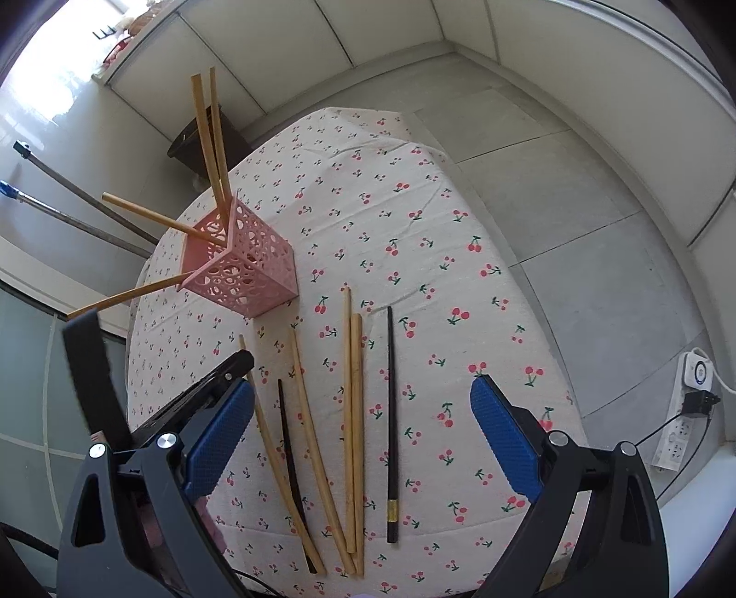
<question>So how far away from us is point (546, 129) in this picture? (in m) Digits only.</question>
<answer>0.528</answer>
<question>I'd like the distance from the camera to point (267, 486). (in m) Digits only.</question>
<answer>0.225</answer>
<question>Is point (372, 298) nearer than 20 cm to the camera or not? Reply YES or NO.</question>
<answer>NO</answer>
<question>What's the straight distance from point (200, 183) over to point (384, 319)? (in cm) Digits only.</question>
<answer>101.9</answer>
